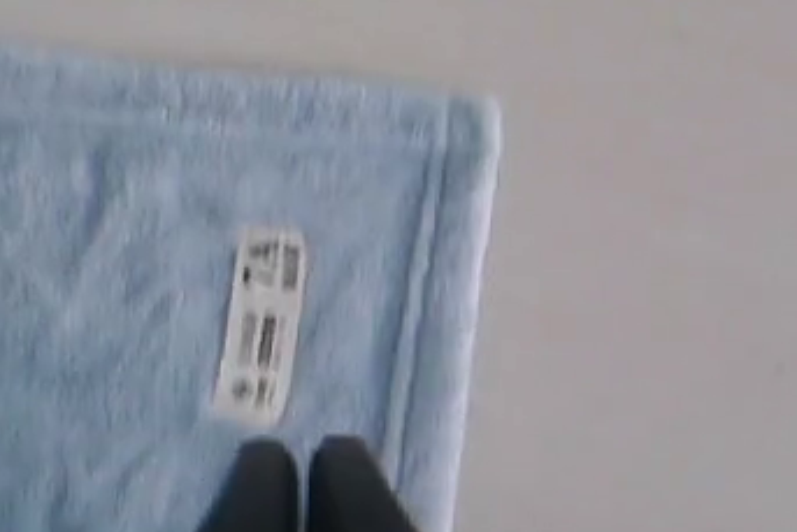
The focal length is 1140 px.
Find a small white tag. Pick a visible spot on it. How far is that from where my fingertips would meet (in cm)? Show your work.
Where the fingertips would meet: at (306, 524), depth: about 12.0 cm
Small white tag: at (252, 393), depth: about 33.0 cm
Forward = object depth - fingertip depth = 33.0 - 12.0 = 21.0 cm
Right of the fingertips: about -1.7 cm
Down from the fingertips: about 1.8 cm
Straight-line distance = sqrt(forward^2 + right^2 + down^2) = sqrt(21.0^2 + (-1.7)^2 + 1.8^2) = 21.1 cm
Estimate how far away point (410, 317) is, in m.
0.338
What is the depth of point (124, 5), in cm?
36.1
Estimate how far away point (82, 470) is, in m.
0.323
